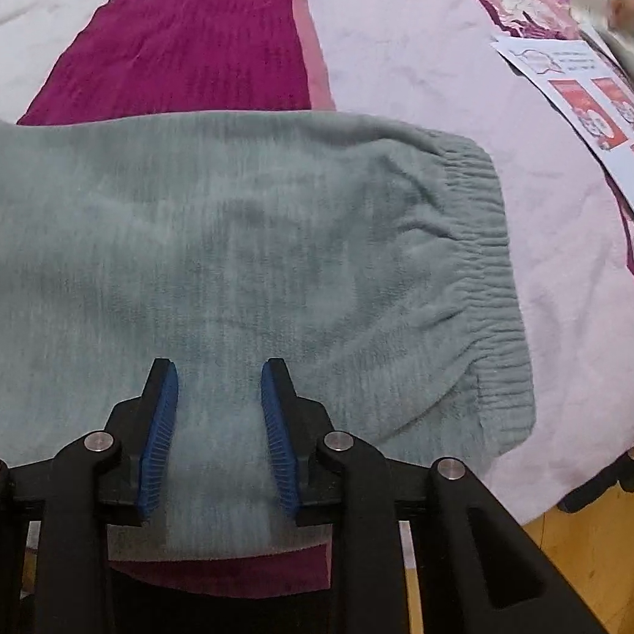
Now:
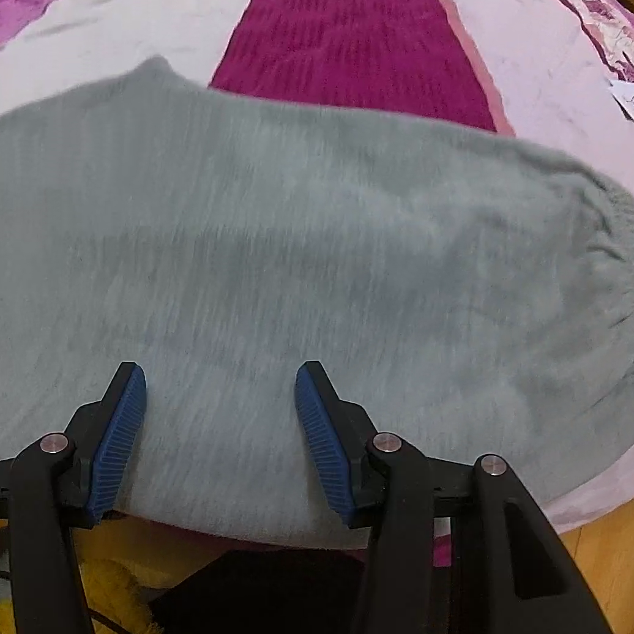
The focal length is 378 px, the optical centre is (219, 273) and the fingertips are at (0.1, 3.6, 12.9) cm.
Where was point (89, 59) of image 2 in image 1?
out of view
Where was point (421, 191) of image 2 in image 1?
[174, 193]
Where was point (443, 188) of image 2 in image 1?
[200, 186]
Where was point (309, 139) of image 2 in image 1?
[75, 157]
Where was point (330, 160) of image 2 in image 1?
[88, 176]
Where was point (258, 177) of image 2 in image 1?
[25, 204]
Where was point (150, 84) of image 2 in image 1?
out of view
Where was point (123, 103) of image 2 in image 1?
out of view
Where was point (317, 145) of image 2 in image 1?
[80, 163]
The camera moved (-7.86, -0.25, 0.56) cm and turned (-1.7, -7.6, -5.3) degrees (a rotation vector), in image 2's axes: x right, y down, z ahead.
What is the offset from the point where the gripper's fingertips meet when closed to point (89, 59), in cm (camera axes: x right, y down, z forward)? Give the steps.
Same point in image 1: out of view, so can't triangulate
Depth by eye ≈ 24.4 cm
Right of the camera ≈ -10.0 cm
Down from the camera ≈ -16.4 cm
Offset = (right, down, depth) - fingertips = (-10.0, -16.4, 24.4) - (0.1, 3.6, 12.9) = (-10.1, -20.0, 11.5) cm
Would the fingertips close on that exact spot? no
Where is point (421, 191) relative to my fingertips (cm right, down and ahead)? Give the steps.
Same point in image 1: (174, 193)
Lens distortion: too large to triangulate
Depth by eye ≈ 13.9 cm
Right of the camera ≈ 8.4 cm
Down from the camera ≈ -3.4 cm
Offset = (right, down, depth) - fingertips = (8.4, -3.4, 13.9) - (0.1, 3.6, 12.9) = (8.3, -7.0, 1.0) cm
Would the fingertips close on that exact spot? no
